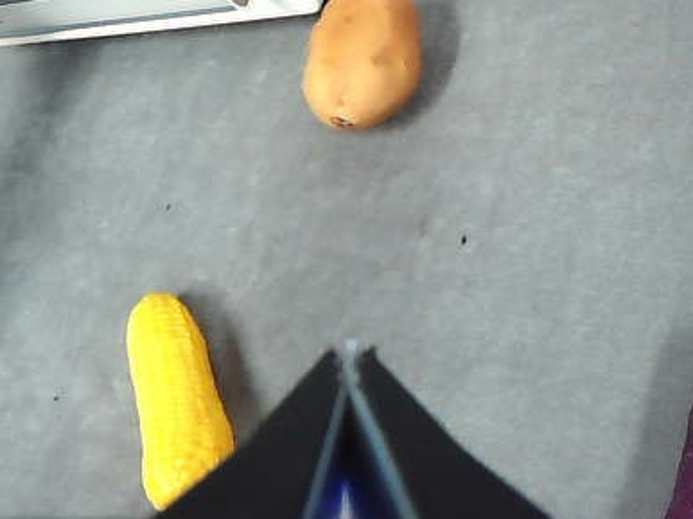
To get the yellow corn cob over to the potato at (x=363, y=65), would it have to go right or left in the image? right
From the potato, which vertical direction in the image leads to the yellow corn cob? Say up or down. down
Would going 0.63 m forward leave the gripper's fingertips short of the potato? No
